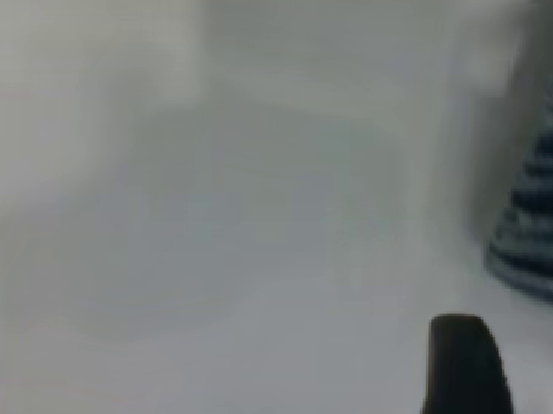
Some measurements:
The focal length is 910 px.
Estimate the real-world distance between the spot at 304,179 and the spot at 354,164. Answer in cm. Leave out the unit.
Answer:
1.0
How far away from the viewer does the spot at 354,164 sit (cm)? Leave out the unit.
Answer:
17.9
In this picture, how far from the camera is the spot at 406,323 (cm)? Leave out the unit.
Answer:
19.0
